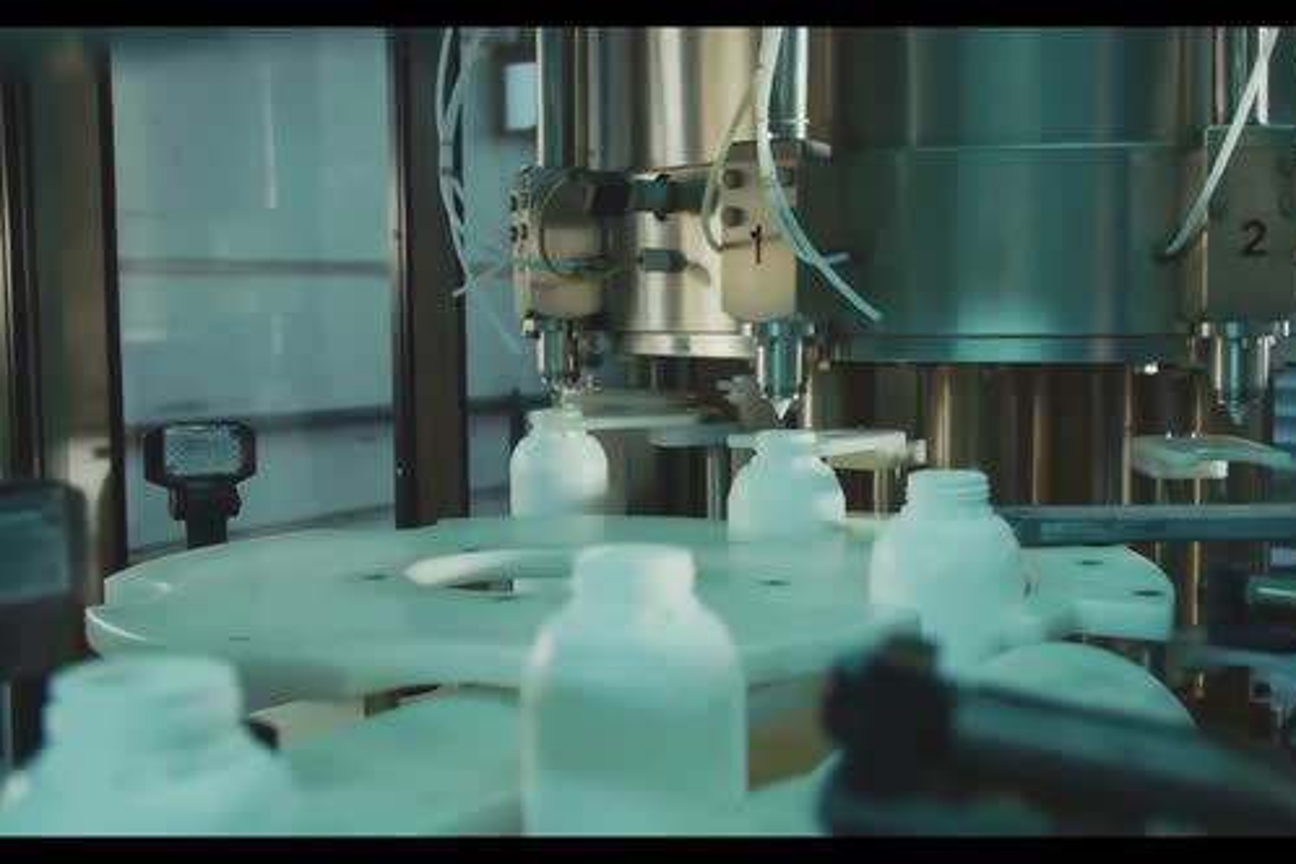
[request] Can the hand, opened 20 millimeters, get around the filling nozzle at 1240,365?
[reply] No
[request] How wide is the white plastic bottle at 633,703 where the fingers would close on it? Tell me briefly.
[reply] 84 millimeters, roughly.
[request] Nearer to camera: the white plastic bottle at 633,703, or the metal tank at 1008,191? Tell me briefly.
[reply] The nearer one is the white plastic bottle.
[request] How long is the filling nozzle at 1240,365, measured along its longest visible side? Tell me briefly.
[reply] Somewhere around 52 millimeters.
